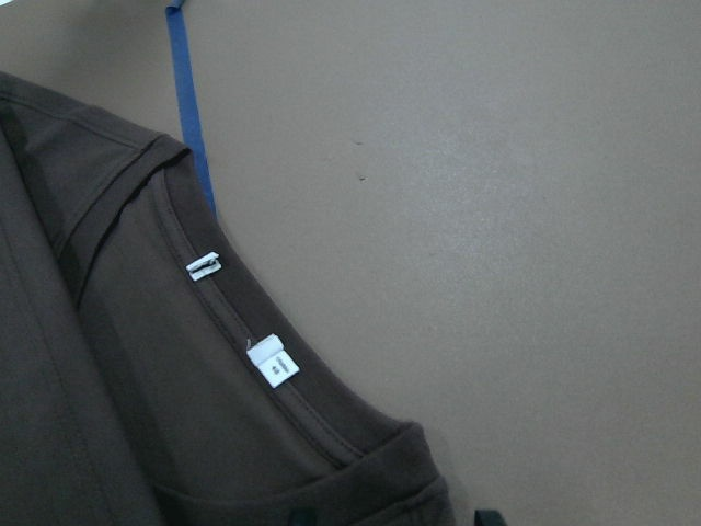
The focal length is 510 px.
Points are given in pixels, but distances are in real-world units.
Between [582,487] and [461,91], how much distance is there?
7.15 inches

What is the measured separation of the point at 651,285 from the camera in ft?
0.644

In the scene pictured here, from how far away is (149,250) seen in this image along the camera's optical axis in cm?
23.1

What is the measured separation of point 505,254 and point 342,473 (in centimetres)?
10.7

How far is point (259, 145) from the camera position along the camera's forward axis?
25.2cm

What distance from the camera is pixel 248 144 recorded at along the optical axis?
25.3 centimetres

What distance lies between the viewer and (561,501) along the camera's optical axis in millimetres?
166

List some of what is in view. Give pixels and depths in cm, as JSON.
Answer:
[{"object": "tags", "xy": [272, 362], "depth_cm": 19.8}]

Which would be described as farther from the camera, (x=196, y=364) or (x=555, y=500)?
(x=196, y=364)

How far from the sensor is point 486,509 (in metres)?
0.168

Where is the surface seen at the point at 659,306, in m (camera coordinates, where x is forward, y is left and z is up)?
(0.192, -0.117, -0.017)

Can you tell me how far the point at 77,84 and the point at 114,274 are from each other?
0.133 m

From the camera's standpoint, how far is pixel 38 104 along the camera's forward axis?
0.284m

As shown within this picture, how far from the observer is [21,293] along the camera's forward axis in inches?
8.74

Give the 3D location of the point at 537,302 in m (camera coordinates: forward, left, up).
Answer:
(0.198, -0.073, -0.016)

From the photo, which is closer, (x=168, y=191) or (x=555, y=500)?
(x=555, y=500)

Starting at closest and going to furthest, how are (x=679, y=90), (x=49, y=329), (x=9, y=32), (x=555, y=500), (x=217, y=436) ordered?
(x=555, y=500), (x=217, y=436), (x=49, y=329), (x=679, y=90), (x=9, y=32)

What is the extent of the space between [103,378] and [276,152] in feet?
0.416
